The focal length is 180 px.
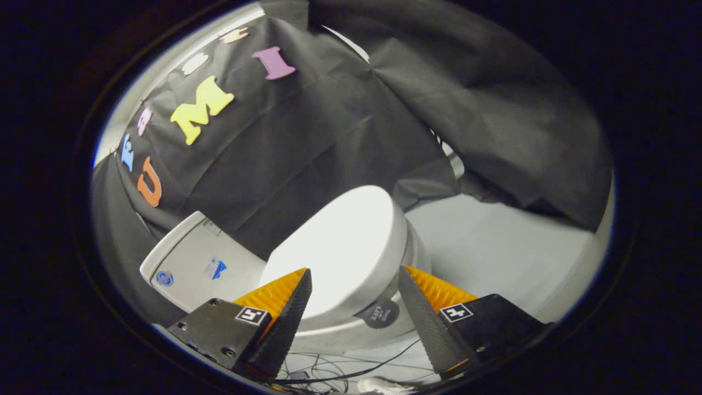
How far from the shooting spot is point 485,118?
0.359 meters

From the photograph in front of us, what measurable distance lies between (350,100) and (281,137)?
422 mm

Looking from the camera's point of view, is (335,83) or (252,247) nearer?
(335,83)

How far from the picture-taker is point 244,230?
0.948 meters

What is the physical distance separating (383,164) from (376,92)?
467 millimetres

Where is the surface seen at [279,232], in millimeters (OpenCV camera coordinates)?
(-488, 234, 1037)

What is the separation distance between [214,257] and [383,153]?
93.3 cm

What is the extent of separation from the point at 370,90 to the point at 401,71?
31.3cm

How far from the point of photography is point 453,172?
3.118 ft

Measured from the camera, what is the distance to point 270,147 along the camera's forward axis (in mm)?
806

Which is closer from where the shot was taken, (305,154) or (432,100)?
(432,100)

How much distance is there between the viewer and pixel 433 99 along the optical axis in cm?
47.6

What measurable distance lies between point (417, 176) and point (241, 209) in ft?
3.534

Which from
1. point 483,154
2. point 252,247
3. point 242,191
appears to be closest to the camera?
point 483,154

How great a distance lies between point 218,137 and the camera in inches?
26.31

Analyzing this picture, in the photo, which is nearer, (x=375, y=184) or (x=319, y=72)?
(x=319, y=72)

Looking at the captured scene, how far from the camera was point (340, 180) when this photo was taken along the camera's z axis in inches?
38.80

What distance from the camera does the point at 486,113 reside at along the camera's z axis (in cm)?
33.9

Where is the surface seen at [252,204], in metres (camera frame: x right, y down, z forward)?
(-0.608, 0.031, 0.906)

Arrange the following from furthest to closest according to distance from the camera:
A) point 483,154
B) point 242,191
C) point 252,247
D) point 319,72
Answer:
point 252,247
point 242,191
point 319,72
point 483,154

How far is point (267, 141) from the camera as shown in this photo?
78.7cm

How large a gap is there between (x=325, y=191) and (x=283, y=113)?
553 mm

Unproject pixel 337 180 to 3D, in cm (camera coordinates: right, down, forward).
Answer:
(-10.3, -12.5, 98.4)
